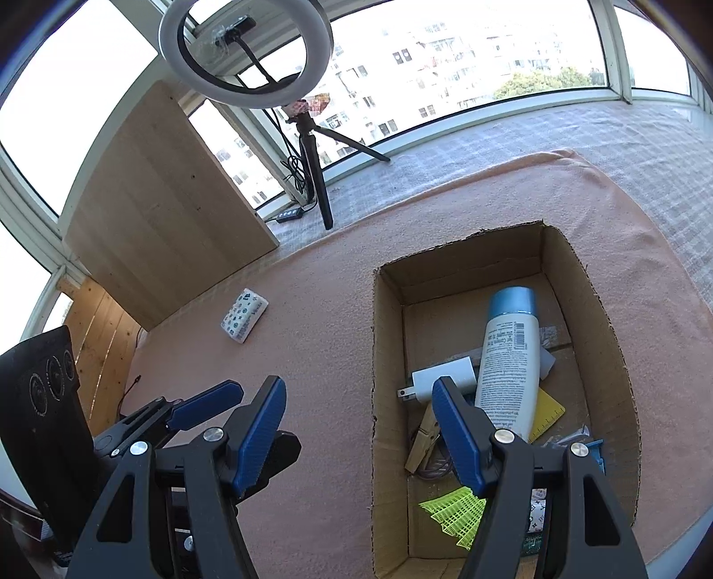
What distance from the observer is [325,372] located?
0.953 ft

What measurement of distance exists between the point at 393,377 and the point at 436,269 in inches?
4.08

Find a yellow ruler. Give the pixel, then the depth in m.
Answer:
(547, 414), 0.162 m

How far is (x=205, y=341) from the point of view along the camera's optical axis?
44.6 centimetres

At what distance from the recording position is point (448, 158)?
0.40m

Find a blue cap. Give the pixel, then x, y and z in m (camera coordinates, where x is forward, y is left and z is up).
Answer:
(512, 302), at (0.192, -0.122, 0.005)

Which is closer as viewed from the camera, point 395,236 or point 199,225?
point 395,236

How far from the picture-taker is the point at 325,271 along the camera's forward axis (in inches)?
14.89

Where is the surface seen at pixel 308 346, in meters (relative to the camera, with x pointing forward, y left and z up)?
(0.322, 0.059, -0.045)

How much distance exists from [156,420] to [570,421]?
295 millimetres

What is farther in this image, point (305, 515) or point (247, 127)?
point (247, 127)

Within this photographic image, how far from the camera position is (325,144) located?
1.636ft

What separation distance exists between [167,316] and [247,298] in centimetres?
41.3

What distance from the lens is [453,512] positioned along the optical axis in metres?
0.12

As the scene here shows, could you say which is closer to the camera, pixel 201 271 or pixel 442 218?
pixel 442 218

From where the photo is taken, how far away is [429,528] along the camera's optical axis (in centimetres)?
15.8

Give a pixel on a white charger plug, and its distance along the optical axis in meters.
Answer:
(460, 373), 0.186 meters

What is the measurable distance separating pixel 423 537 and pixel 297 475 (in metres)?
0.14

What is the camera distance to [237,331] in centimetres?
36.9

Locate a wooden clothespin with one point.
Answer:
(421, 439)

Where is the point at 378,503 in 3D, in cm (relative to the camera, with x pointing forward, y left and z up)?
(14.3, -1.3, -12.4)
